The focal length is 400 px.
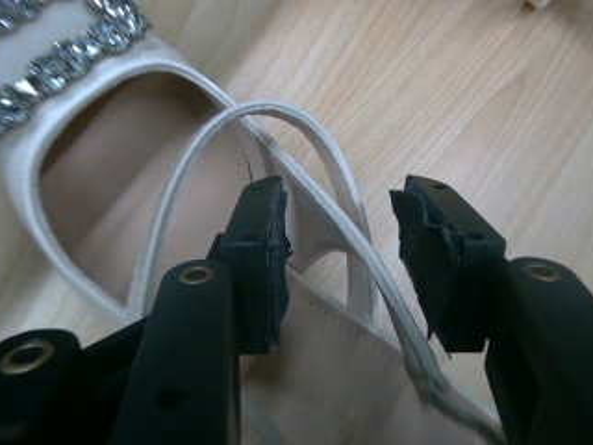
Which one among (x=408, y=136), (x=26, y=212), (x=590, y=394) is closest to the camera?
(x=590, y=394)

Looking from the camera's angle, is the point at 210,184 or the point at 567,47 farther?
the point at 567,47

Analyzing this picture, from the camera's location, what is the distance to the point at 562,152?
175mm

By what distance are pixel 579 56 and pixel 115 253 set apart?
221mm

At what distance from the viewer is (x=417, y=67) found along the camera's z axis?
0.173 m

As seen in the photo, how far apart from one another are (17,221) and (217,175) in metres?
0.073

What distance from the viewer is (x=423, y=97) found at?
171 mm

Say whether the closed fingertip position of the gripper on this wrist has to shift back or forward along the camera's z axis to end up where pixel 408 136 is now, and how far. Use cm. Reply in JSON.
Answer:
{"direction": "forward", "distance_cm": 6.1}

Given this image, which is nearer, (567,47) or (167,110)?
(167,110)

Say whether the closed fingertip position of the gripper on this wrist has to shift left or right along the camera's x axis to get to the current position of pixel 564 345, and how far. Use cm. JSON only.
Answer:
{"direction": "right", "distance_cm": 2.8}

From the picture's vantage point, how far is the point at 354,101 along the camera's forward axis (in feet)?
0.550

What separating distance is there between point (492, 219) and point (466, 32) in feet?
0.281

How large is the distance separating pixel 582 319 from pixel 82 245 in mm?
152

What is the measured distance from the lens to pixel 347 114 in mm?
167

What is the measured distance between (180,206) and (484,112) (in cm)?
13.5

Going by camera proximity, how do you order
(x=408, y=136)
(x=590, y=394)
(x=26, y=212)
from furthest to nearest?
(x=408, y=136) > (x=26, y=212) > (x=590, y=394)

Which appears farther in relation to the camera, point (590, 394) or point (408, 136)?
point (408, 136)

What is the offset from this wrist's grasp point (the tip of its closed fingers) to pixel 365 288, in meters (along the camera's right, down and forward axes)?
(0.016, 0.029, 0.041)

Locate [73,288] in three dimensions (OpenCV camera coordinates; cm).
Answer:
(-8.0, 2.4, 14.8)

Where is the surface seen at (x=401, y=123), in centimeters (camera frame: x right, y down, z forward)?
(4.5, -4.2, 16.9)

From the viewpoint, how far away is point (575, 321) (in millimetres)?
61

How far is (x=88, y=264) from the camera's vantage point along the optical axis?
14.9 cm

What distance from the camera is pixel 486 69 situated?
0.176 meters

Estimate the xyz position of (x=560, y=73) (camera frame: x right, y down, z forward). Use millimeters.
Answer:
(123, -70, 180)

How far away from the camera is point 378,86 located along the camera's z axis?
0.557 feet

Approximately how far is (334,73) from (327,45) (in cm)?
1.3

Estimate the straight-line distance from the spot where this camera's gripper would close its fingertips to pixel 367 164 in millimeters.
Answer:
64
